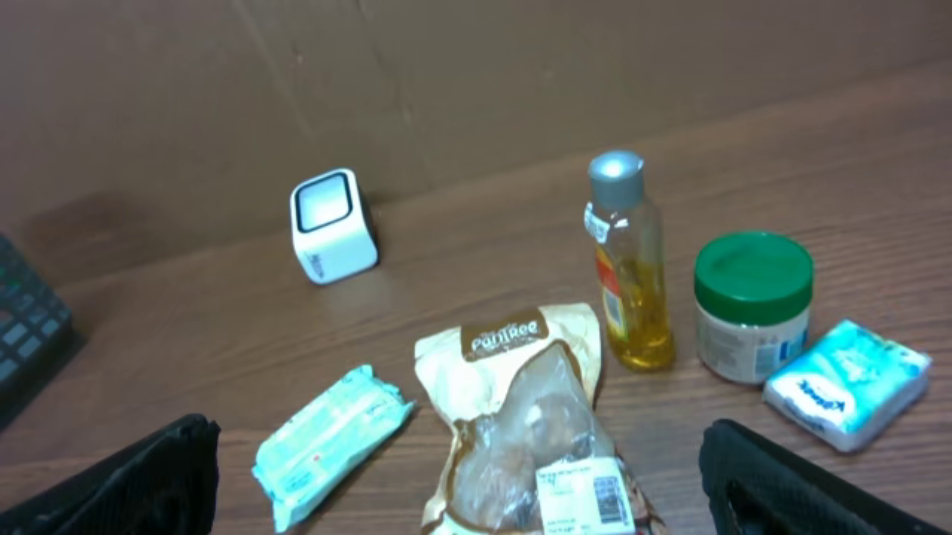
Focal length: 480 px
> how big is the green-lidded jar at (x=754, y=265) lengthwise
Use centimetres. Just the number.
9.9
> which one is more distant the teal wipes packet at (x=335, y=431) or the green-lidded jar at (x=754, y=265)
teal wipes packet
